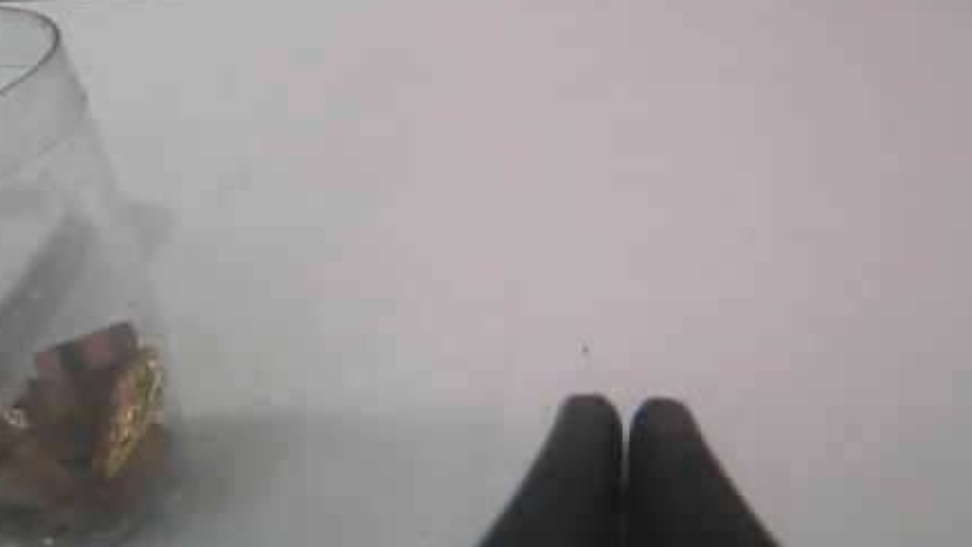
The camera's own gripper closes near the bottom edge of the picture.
- State the lateral offset of the measuring cup with respect to the gripper tips.
1) right: 13.5 centimeters
2) left: 13.5 centimeters
- 2) left: 13.5 centimeters
- How far is the measuring cup in front of your fingers, counting only the direction they point?
1) 13.0 centimeters
2) 24.8 centimeters
- 1) 13.0 centimeters
